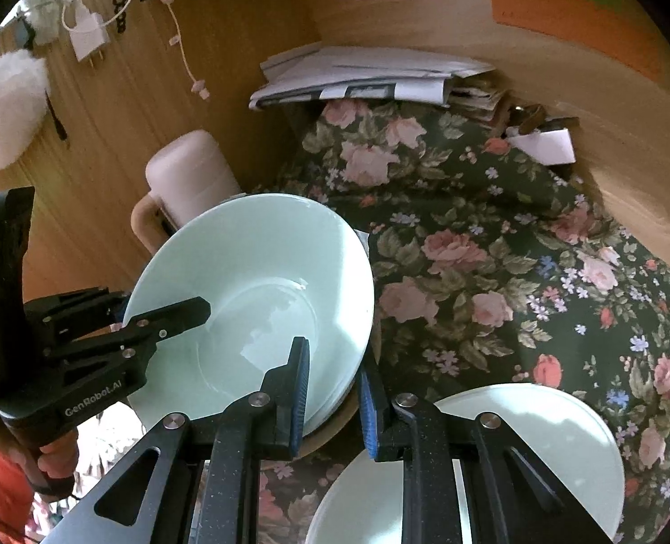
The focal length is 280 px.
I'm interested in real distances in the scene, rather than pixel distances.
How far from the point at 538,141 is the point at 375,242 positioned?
19.3cm

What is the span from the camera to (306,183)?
31.8 cm

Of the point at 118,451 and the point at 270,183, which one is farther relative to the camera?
the point at 270,183

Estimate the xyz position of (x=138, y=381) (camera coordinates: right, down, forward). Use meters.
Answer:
(-0.092, 0.051, 0.098)

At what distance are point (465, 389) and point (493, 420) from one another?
0.107m

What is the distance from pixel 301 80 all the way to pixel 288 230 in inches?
7.25

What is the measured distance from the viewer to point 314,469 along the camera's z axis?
0.138m

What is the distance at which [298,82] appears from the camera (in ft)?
0.747

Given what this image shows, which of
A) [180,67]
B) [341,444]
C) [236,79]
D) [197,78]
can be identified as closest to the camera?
[341,444]

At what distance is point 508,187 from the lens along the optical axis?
0.205 meters

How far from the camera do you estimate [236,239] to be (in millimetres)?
167

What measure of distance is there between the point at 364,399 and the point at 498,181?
0.720 ft

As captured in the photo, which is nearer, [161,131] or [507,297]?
[507,297]

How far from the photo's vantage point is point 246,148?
0.309 m

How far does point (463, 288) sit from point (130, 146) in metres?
0.352

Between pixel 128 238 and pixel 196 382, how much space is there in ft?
0.701

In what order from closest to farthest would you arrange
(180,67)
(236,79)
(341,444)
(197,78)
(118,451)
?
(341,444), (118,451), (180,67), (197,78), (236,79)

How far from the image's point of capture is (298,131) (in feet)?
1.143

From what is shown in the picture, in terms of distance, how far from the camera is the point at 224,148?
0.289m

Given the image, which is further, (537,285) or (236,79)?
(236,79)

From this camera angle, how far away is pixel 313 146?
0.269 metres

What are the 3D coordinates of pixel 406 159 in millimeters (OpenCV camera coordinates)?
(65, -103, 233)

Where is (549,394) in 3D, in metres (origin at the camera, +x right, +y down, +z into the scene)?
(0.123, 0.068, 0.110)
